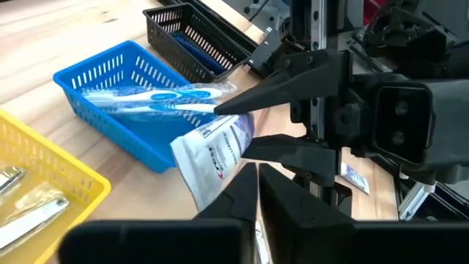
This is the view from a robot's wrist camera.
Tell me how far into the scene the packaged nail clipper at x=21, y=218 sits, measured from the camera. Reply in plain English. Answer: From the viewpoint of this photo, the packaged nail clipper at x=21, y=218 is 196 millimetres away.
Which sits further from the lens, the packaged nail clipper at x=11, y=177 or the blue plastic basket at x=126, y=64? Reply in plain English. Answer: Between the packaged nail clipper at x=11, y=177 and the blue plastic basket at x=126, y=64, the one that lies farther from the camera is the blue plastic basket.
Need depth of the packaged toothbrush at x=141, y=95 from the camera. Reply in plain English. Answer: Measured from the camera, the packaged toothbrush at x=141, y=95 is 276 millimetres away.
